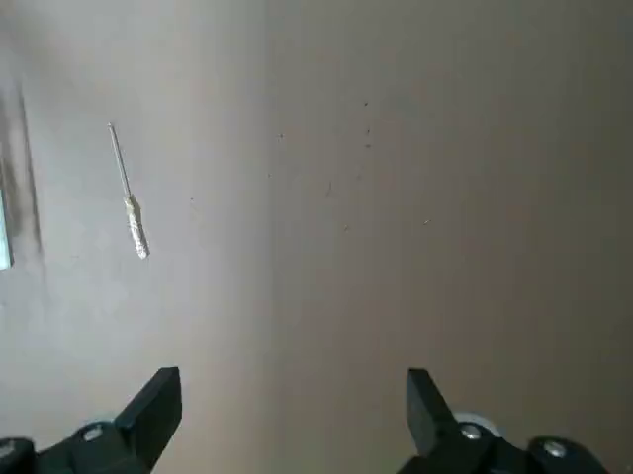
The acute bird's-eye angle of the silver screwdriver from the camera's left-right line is 81 deg.
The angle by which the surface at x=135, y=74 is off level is 0 deg.
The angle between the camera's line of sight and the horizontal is 79 deg.
